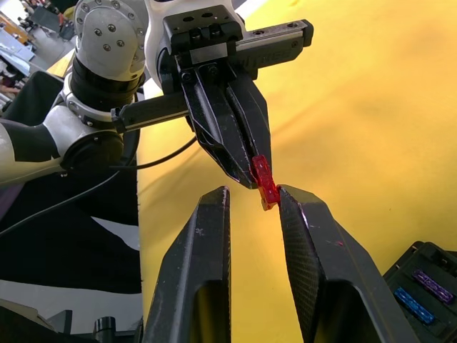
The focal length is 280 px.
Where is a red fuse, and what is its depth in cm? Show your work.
Location: (265, 183)
Opposite edges: (257, 155), (273, 207)
Size in pixels = √((273 - 257)² + (207 - 155)²) = 54 px
Actual size ≈ 2.0 cm
Depth = focal length · actual size / size in pixels = 280 · 2.0 / 54 = 10.4 cm
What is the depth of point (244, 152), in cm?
11.1
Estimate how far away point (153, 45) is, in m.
0.155
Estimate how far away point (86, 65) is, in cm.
22.4
